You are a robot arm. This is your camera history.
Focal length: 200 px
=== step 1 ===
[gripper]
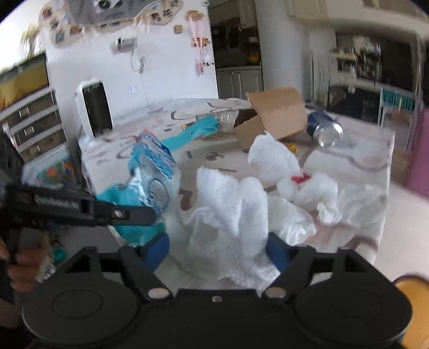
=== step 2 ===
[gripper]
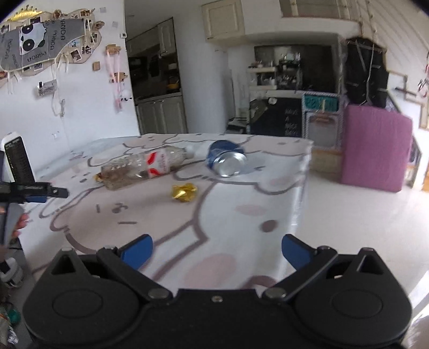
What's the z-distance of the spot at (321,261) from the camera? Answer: 7.4 cm
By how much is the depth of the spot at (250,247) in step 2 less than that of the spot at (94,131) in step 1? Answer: 31.8 cm
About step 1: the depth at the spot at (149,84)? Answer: 110.0 cm
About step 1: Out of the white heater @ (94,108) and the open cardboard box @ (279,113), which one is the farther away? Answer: The white heater
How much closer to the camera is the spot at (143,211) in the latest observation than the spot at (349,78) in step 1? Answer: 117.1 cm
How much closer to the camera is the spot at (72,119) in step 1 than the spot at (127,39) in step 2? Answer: 143.1 cm
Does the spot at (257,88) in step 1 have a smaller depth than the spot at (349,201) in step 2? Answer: Nope
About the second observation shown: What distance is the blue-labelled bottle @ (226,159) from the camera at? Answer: 38.3 cm
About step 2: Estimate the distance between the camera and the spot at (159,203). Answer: 35.0 cm
